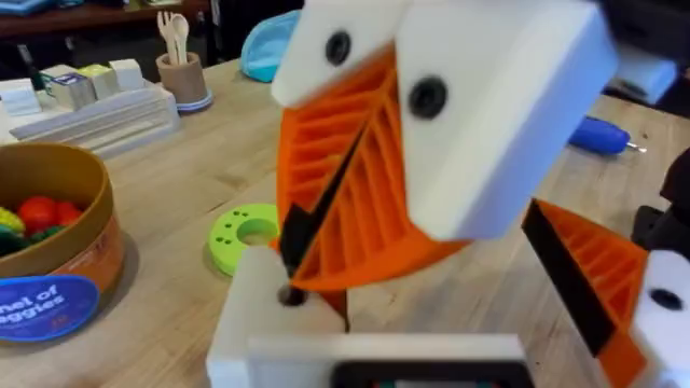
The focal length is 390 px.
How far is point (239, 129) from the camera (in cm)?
55.4
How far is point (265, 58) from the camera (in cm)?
67.5
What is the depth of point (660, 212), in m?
0.471
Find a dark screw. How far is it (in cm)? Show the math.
Position in the image: (429, 92)
Opposite edges: (418, 116), (437, 78)
Size in the image = sqrt((437 - 418)^2 + (116 - 78)^2) = 42 px
Real size: about 1.1 cm
Distance = focal length * real size / size in the image = 390 * 1.1 / 42 = 10.2 cm
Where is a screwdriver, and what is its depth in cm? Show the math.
Position in the image: (599, 138)
Opposite edges: (604, 155), (614, 125)
Size in the image = sqrt((614 - 604)^2 + (155 - 125)^2) = 32 px
Real size: about 4.4 cm
Distance = focal length * real size / size in the image = 390 * 4.4 / 32 = 53.6 cm
